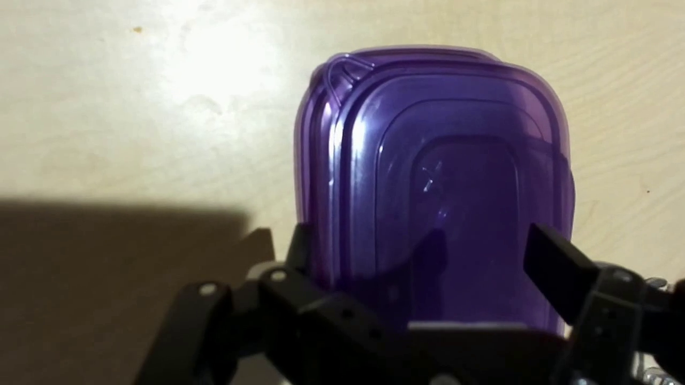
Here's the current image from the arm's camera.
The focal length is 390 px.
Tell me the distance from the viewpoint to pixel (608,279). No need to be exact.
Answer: Pixel (608,279) sits about 4 inches away.
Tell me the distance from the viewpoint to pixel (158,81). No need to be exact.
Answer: Pixel (158,81) sits about 6 inches away.
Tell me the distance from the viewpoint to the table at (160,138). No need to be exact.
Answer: The table at (160,138) sits about 7 inches away.
